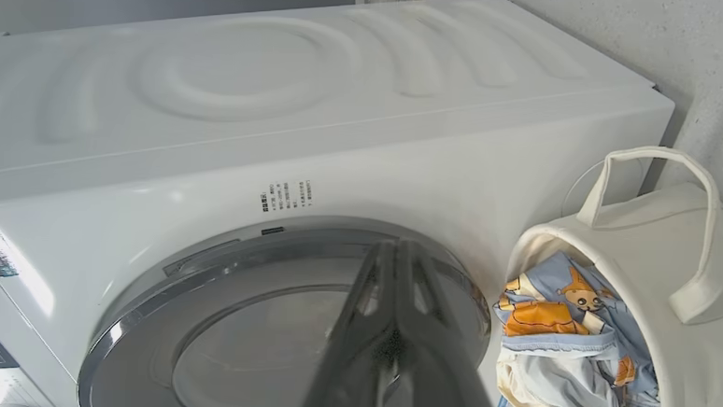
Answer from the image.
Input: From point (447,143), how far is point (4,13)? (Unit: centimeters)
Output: 69.5
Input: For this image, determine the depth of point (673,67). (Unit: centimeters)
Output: 34.2
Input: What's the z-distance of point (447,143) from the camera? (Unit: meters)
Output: 0.302
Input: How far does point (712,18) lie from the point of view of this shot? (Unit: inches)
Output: 11.9
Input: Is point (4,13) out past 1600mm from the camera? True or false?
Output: False.
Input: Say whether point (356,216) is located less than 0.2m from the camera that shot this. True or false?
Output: False.
